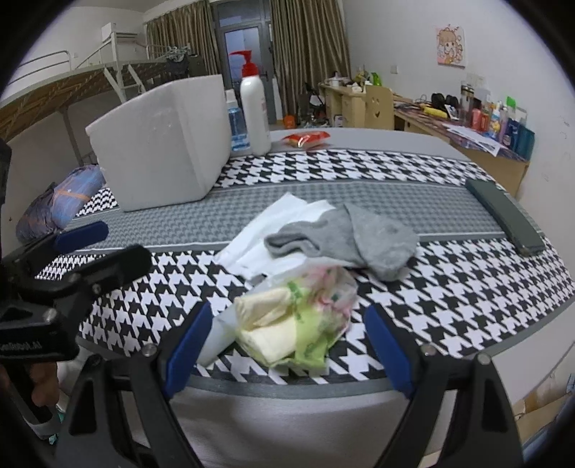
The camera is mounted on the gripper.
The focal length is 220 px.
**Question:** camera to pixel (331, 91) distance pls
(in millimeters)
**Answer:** 2082 mm

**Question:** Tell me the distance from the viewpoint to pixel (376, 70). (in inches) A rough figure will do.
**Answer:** 72 in

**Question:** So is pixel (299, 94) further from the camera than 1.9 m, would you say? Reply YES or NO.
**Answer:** YES

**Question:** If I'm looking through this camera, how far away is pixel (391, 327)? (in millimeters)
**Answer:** 89 mm

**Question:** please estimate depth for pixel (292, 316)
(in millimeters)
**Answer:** 113 mm

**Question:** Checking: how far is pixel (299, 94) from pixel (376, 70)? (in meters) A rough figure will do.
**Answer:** 1.49 m

